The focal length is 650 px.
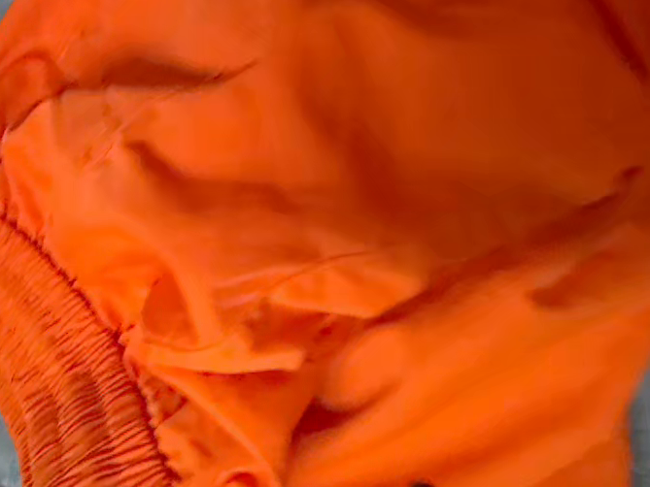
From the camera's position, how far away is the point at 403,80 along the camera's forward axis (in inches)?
6.92

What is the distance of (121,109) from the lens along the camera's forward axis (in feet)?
0.668

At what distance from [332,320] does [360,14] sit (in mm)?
86

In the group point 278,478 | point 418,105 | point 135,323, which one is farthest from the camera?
point 135,323

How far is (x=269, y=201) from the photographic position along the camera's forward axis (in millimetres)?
174

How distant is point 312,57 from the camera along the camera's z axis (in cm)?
17.8

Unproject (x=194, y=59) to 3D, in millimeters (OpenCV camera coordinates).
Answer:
(-44, -57, 207)

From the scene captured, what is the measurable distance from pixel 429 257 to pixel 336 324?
0.045 m

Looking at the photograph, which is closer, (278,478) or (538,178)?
(538,178)

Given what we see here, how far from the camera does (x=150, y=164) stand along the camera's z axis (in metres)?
0.187

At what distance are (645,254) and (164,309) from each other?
13.5 centimetres

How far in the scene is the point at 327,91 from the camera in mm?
176

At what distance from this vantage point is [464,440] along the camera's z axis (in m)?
0.225

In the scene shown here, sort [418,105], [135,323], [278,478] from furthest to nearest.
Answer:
[135,323] > [278,478] > [418,105]

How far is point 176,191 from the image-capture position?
18.1cm

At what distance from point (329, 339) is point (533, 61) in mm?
96

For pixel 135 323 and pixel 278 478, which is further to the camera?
pixel 135 323

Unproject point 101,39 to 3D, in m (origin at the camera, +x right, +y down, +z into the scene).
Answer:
(-0.099, -0.085, 0.269)

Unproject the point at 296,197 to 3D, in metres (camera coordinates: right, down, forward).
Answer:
(-0.009, -0.012, 0.173)

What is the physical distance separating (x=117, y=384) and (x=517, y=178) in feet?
0.505

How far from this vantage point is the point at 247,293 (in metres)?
0.176

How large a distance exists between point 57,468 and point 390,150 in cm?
15.4
